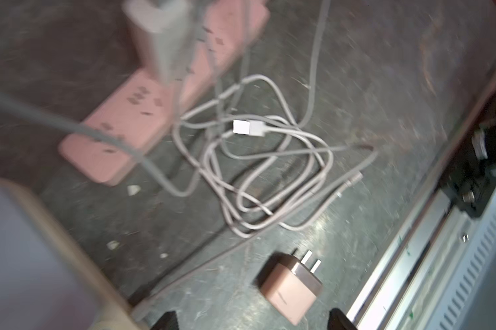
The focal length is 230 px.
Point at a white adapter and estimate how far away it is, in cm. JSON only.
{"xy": [160, 15], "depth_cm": 14.4}
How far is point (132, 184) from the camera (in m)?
0.21
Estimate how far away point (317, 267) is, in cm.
24.0
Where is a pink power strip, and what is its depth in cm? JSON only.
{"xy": [133, 115], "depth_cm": 18.9}
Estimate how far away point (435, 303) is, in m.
0.27
